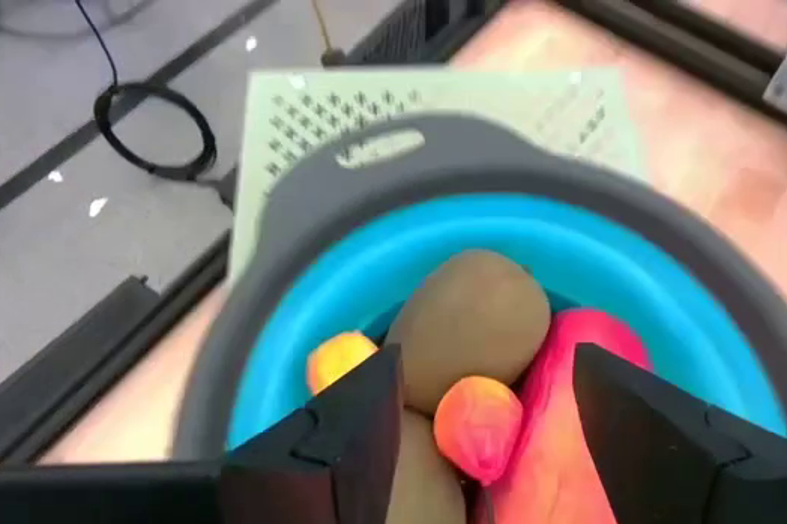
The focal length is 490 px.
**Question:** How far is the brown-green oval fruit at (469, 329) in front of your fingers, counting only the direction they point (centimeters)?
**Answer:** It's 5.9 cm.

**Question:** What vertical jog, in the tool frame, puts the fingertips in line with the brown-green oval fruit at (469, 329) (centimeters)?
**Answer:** Move the gripper 2.2 cm down.

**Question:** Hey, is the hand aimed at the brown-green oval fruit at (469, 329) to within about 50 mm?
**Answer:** Yes

